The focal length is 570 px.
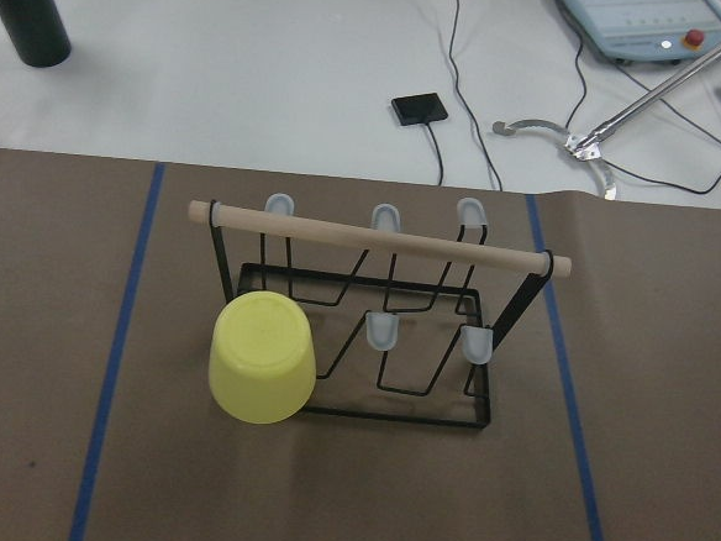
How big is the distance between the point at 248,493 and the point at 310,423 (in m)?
0.07

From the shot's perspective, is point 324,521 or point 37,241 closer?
point 324,521

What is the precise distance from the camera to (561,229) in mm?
620

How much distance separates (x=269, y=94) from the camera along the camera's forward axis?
81.8 cm

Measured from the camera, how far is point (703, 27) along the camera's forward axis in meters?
0.99

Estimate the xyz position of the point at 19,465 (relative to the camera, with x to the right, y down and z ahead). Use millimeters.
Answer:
(-263, 150, 446)

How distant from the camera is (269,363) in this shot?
33.9 centimetres

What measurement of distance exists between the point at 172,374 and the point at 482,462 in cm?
27.4

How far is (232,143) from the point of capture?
764mm

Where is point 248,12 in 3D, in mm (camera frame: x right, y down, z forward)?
(-176, -406, 901)

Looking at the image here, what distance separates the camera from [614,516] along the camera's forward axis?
475 millimetres

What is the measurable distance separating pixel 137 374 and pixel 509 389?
32.6 centimetres

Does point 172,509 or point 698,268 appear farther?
point 698,268

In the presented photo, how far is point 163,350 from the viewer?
1.650 ft

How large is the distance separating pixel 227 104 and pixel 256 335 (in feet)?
1.78

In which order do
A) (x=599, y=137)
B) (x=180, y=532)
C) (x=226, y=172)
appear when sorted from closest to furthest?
(x=180, y=532) < (x=226, y=172) < (x=599, y=137)

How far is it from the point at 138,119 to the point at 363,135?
30.2 cm

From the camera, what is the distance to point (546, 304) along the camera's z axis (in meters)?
0.57

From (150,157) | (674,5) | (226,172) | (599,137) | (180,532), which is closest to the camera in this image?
(180,532)

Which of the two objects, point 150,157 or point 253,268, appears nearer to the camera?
point 253,268

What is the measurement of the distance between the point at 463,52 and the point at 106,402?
73.5 centimetres

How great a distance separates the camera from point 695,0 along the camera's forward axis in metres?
1.03

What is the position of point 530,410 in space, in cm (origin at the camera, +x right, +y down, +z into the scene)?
(15.2, 12.6, 51.3)
